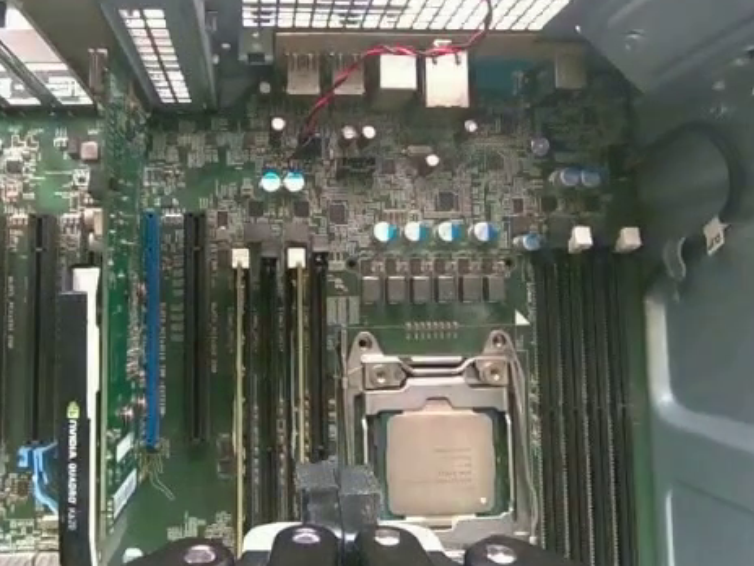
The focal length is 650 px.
the square metal processor socket at x=437, y=448 measured width: 4.4 centimeters
distance camera to the square metal processor socket at x=437, y=448: 25.4 centimeters
